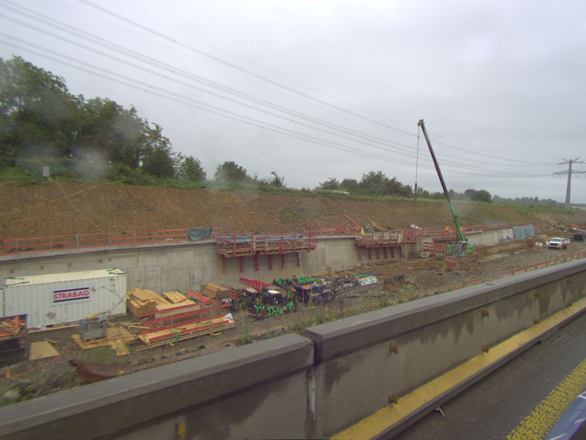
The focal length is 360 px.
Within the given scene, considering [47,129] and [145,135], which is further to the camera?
[145,135]

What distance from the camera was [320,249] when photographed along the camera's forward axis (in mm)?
43901

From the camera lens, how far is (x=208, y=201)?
4433 centimetres

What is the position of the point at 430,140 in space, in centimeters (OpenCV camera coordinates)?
(1623, -903, 4253)

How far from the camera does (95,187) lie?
126 feet

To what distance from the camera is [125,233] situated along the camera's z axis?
33561mm

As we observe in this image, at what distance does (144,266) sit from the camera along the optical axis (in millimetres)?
31394

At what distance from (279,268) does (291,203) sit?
1469 centimetres

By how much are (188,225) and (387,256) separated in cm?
2787

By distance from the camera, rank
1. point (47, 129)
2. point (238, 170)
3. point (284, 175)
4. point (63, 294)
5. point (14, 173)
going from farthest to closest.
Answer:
point (238, 170), point (284, 175), point (47, 129), point (14, 173), point (63, 294)

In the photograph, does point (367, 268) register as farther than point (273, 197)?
No

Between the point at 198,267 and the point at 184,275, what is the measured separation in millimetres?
1544

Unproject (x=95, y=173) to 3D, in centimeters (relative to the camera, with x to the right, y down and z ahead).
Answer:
(-2209, -502, 4091)

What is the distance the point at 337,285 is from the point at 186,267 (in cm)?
1464

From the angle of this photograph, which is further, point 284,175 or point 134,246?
point 284,175

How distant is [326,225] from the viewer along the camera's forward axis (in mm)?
49880

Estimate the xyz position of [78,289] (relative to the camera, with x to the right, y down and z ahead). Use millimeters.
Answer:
(-12714, 3939, 21859)

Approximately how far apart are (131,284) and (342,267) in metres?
24.9

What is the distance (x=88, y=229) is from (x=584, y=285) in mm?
35376

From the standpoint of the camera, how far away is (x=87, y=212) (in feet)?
114

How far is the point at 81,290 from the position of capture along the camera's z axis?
22.0 m

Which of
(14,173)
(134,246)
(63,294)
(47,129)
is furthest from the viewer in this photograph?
(47,129)

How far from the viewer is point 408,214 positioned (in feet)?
218
